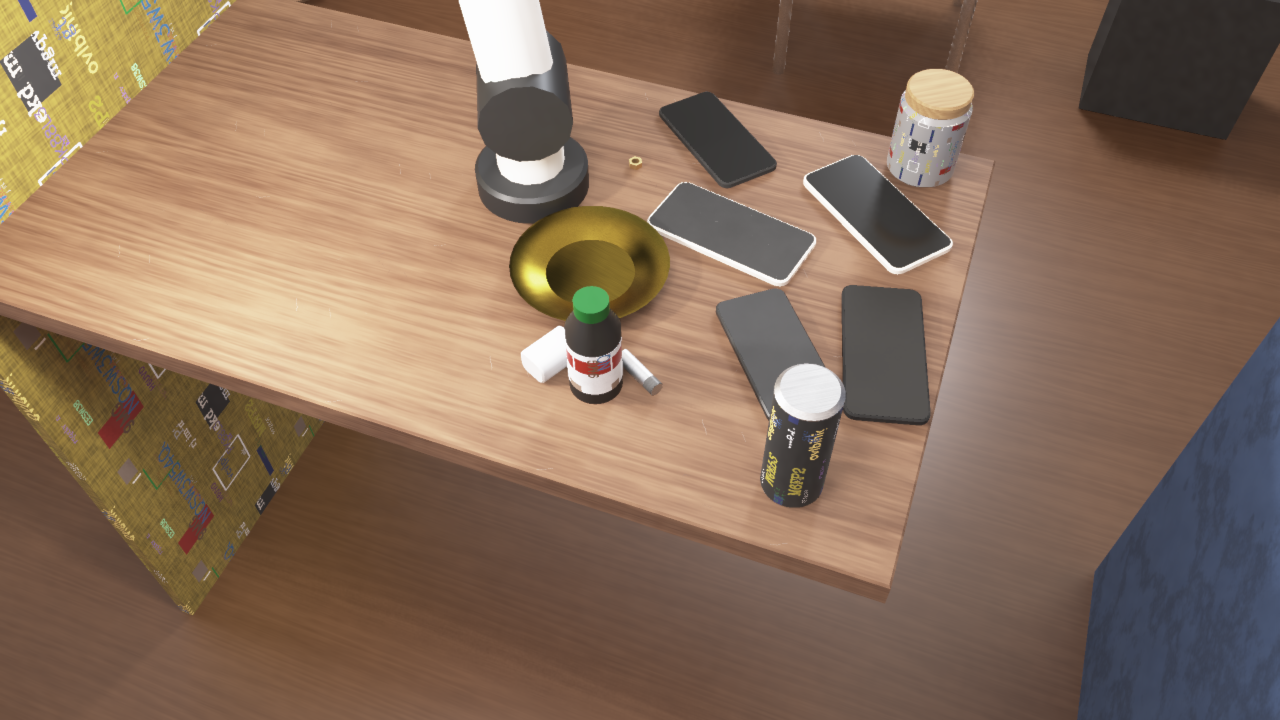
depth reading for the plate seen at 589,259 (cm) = 104.4
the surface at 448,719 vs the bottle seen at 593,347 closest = bottle seen at 593,347
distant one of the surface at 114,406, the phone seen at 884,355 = surface at 114,406
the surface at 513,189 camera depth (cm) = 106.2
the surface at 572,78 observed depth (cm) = 122.9
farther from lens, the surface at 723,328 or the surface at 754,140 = surface at 754,140
